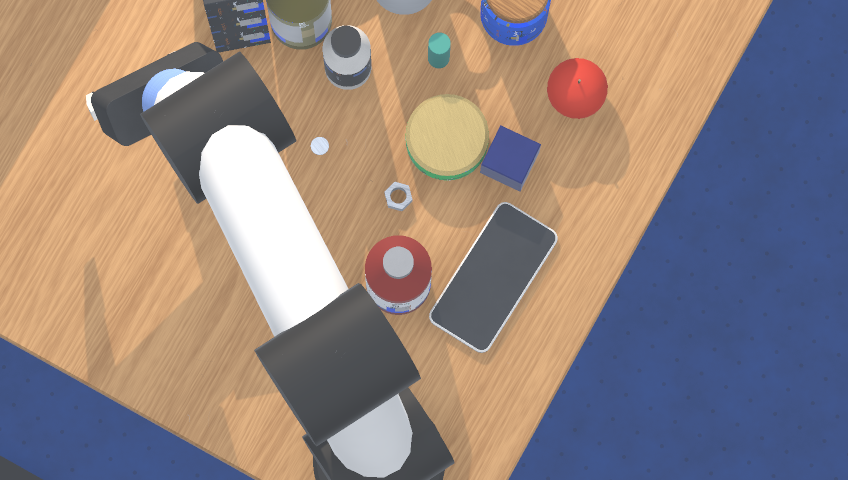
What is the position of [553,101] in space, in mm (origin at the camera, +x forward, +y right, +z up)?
(3043, 132, 141)

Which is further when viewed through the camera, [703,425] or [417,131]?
[703,425]

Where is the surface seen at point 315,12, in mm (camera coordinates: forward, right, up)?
(2955, -107, 225)

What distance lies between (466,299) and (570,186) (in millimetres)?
160

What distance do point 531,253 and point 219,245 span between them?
1.048 feet

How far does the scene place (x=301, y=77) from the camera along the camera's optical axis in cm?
308.4

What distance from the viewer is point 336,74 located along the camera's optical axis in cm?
302.1

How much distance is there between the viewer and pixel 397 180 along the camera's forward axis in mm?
3067

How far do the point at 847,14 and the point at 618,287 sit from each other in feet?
1.505

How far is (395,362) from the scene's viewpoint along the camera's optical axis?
2.589m

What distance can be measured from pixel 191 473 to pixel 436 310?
2.475 feet

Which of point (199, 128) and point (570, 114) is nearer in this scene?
point (199, 128)

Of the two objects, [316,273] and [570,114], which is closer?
[316,273]

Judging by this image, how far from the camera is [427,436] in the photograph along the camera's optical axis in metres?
2.827

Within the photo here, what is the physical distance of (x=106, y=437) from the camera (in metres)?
3.701

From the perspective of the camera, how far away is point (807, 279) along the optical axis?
12.269 ft

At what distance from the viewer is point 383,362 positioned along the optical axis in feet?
8.486
